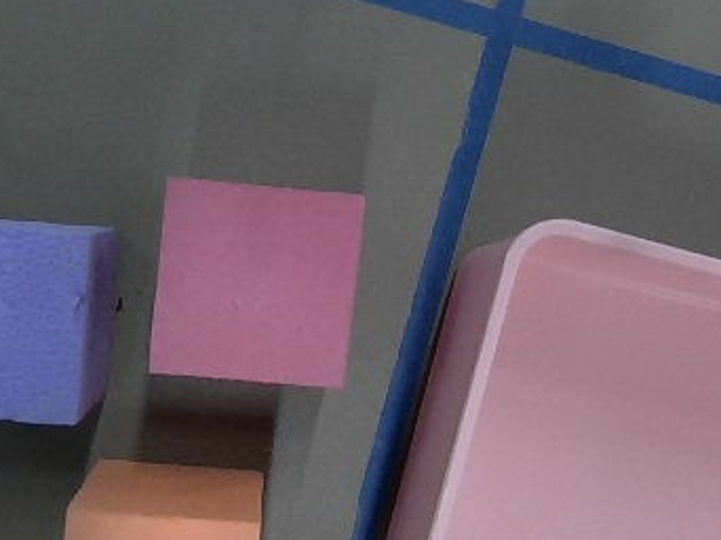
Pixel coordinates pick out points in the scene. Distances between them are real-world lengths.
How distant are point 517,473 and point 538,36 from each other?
16.1cm

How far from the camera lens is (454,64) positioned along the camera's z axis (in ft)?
1.17

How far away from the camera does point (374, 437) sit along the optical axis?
360mm

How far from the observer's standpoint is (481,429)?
1.187 ft

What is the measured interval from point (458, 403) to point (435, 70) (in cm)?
13.4

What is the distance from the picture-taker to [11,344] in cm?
28.6

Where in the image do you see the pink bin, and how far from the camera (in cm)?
[675,528], 37.2 cm

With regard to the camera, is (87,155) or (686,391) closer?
(87,155)

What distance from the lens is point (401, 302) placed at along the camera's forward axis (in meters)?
0.36

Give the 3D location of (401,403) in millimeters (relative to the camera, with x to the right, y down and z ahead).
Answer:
(15, 50, 361)

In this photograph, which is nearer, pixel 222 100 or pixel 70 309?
pixel 70 309

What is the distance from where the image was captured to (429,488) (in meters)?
0.29

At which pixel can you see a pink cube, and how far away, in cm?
(258, 281), 29.3 cm

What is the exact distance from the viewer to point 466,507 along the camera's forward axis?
363mm

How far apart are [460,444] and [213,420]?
118 mm

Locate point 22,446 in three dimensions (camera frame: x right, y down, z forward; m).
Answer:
(-0.121, 0.063, 0.346)

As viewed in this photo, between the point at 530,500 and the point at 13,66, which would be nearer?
the point at 13,66

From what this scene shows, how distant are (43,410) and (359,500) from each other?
0.13 m

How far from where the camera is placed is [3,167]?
0.34m
